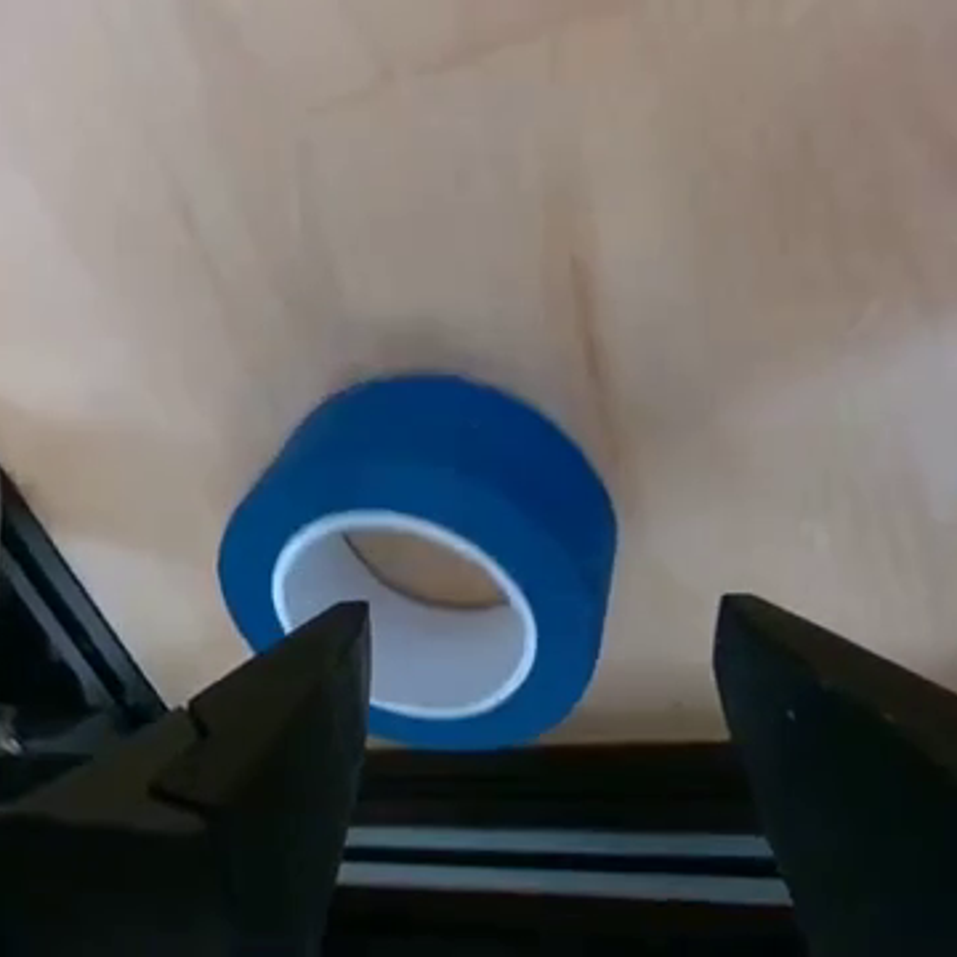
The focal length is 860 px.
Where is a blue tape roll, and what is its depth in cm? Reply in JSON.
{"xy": [421, 455], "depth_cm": 12.0}
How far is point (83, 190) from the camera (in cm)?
13.3
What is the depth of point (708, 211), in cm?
11.0
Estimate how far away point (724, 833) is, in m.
0.154
